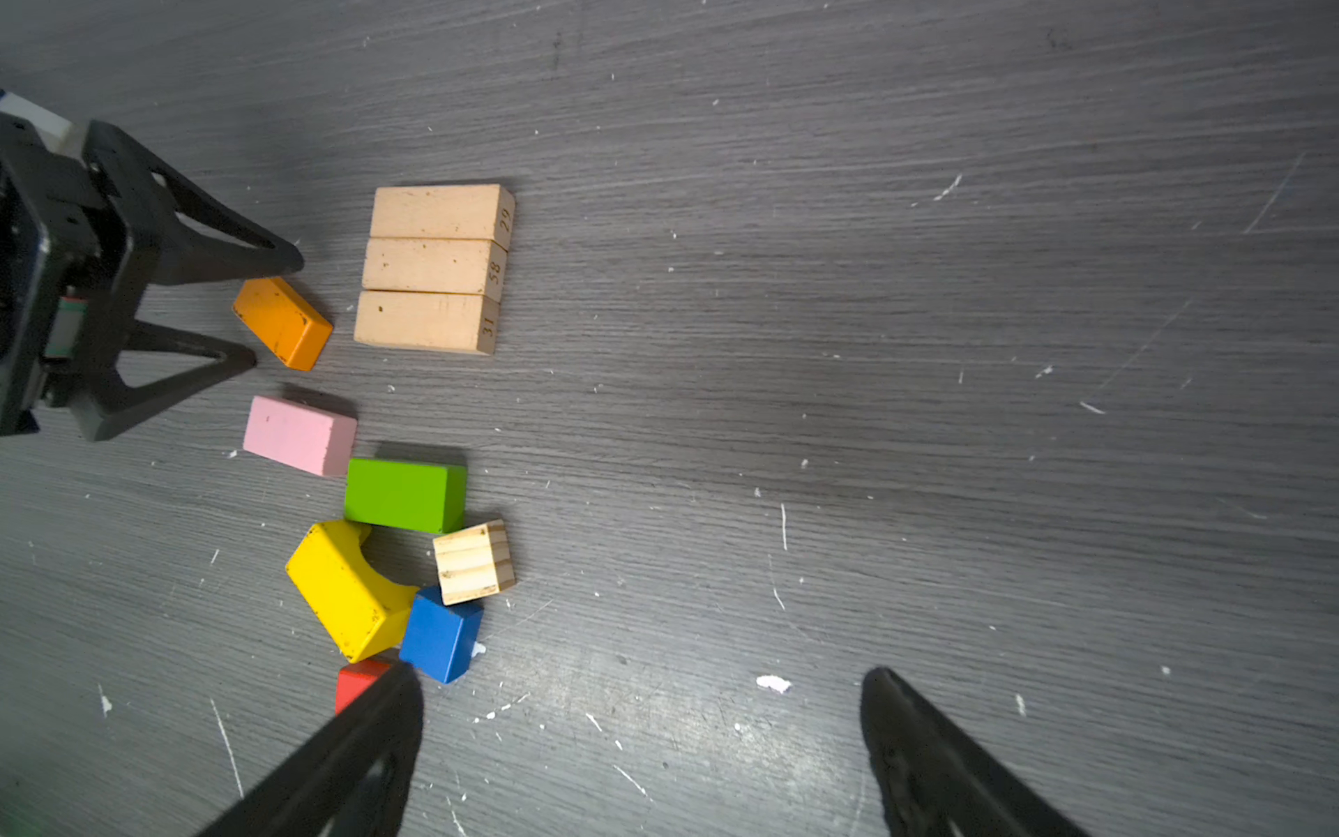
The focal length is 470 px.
> relative to the green block at <406, 495>, is the blue block at <434, 649> down or up in the photo
down
> Looking through the camera, how would the orange block at <272, 309> have to move, left/right, up/down and forward/back, to end up at the pink block at <304, 437>? Report lengths in centimetres.
2.8 centimeters right, then 6.6 centimeters down, then 1.4 centimeters back
> Is the blue block at <434, 649> wider than a width of 7.1 centimeters? Write 1 for yes and 0 for no.
0
